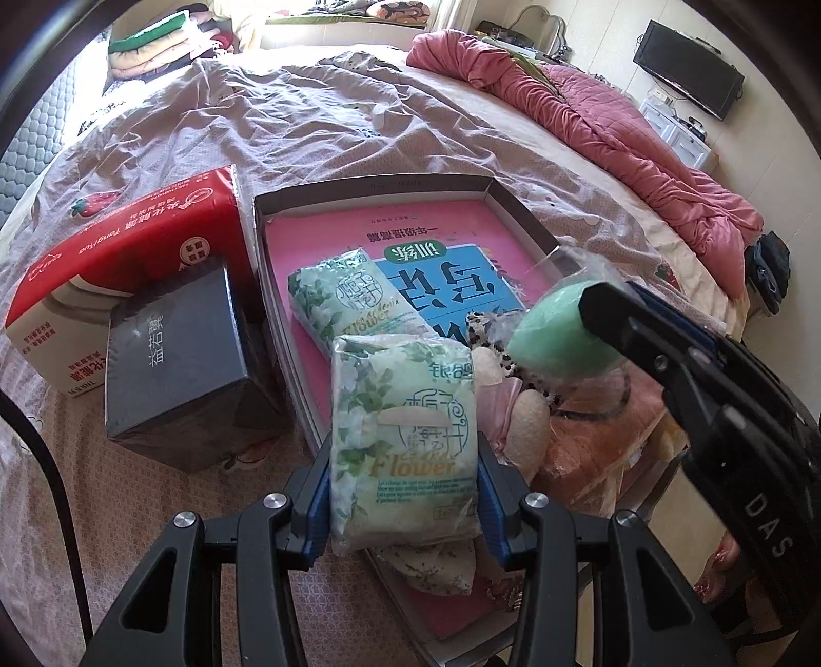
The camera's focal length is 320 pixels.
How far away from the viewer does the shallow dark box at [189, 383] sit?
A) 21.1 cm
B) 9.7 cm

B

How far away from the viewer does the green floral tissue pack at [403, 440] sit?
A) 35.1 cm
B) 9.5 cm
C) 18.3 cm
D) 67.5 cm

B

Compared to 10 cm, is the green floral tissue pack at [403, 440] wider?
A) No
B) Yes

A

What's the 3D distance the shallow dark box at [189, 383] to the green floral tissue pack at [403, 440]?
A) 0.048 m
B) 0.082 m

B

